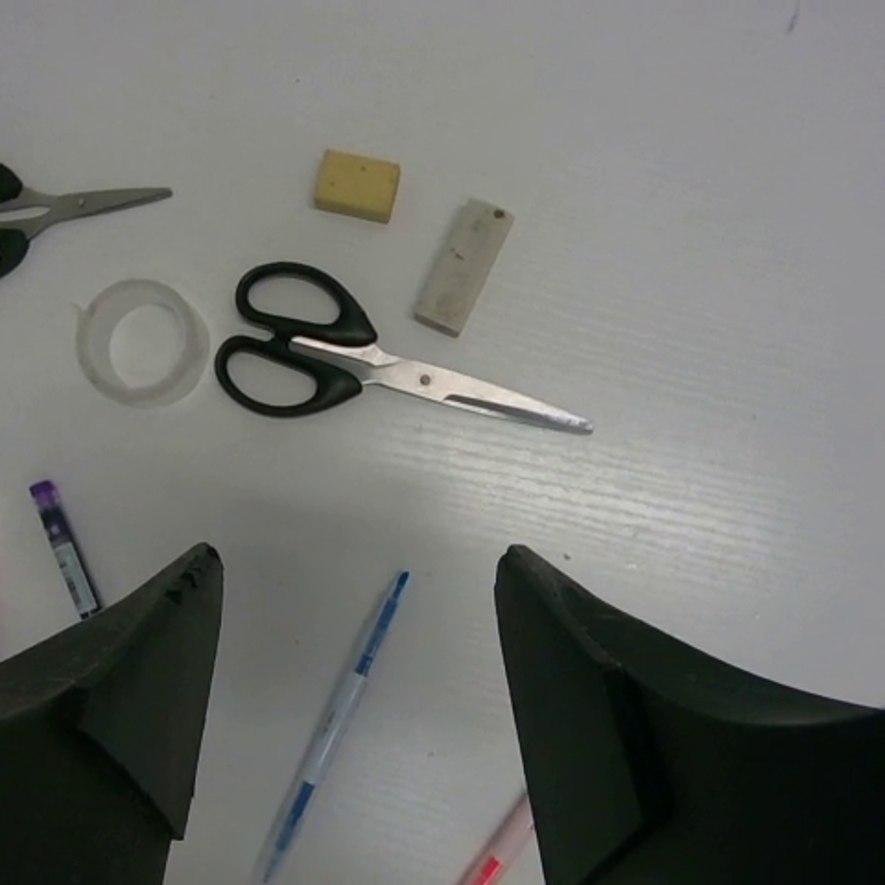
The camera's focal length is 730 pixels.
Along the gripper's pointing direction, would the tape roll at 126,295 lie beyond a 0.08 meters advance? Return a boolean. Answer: true
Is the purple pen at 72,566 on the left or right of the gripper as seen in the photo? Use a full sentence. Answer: Measured against the claw, the purple pen at 72,566 lies left.
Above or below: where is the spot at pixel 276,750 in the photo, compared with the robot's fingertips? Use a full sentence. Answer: In the photo, the spot at pixel 276,750 is below the robot's fingertips.
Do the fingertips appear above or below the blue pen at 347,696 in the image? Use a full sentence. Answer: In the image, the fingertips are above the blue pen at 347,696.
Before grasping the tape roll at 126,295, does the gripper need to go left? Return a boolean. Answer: true
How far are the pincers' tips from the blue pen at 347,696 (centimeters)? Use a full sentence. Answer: The blue pen at 347,696 is located 16.4 centimeters from the end effector's fingertips.
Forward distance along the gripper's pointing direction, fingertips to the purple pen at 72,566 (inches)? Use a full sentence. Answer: Projected onto the approach axis, the distance from the fingertips to the purple pen at 72,566 comes to 3.2 inches.
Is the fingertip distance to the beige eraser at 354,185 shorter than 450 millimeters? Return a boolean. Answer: true
